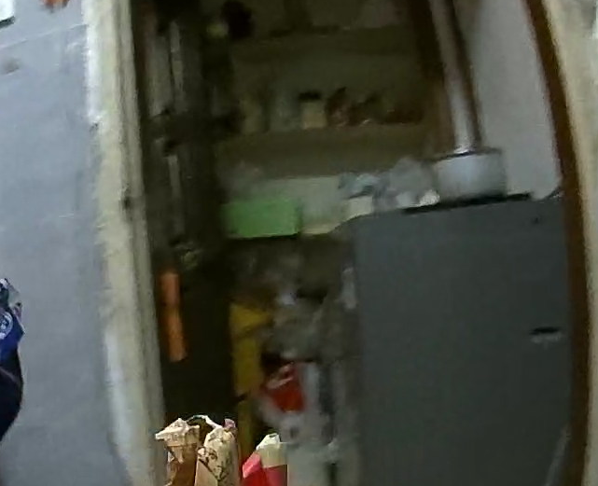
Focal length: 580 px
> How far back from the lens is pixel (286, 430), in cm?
The depth is 157.8 cm.
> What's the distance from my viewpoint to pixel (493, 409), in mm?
About 1081 mm.
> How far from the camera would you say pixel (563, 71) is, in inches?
31.5 in, roughly.
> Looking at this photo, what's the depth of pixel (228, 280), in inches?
66.0 in or so.
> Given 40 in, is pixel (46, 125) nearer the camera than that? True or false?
true
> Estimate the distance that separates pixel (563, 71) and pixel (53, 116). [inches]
Just about 29.8 in.
